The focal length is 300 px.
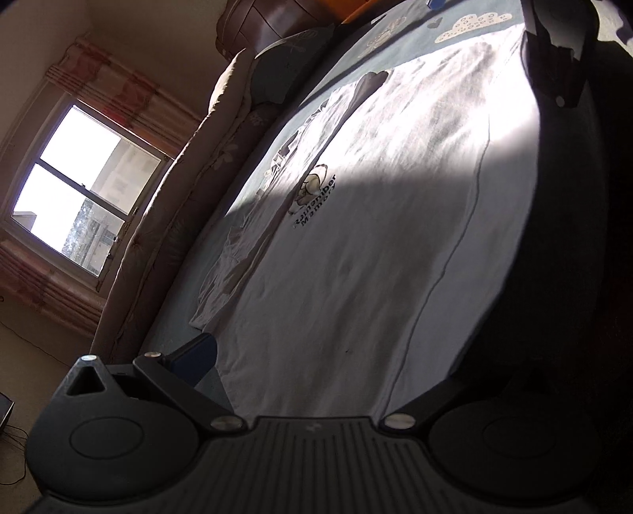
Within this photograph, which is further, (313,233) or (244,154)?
(244,154)

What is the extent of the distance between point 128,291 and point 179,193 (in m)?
0.388

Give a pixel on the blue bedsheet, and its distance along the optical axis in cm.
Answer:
(400,44), 39.9 cm

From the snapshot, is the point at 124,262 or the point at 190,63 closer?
the point at 124,262

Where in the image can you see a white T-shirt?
[376,237]

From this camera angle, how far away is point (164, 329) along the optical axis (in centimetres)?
70.5

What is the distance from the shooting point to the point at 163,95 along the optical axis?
1.919 metres

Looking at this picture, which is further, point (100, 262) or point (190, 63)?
point (100, 262)

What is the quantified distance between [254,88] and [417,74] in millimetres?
869

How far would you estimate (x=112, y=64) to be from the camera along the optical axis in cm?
160.2

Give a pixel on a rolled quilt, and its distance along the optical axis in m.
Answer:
[190, 170], 0.903 m

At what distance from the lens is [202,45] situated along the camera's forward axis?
5.178 feet

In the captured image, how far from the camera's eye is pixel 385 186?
0.237 meters

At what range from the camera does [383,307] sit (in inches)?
7.04

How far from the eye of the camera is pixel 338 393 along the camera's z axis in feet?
0.562

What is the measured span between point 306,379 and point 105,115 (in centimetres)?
265.1

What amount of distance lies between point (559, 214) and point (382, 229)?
0.129 m

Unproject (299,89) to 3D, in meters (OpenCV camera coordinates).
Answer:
(-0.052, -0.649, 0.940)

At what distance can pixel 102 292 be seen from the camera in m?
2.141

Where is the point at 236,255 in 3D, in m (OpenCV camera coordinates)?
(-0.122, -0.018, 0.455)
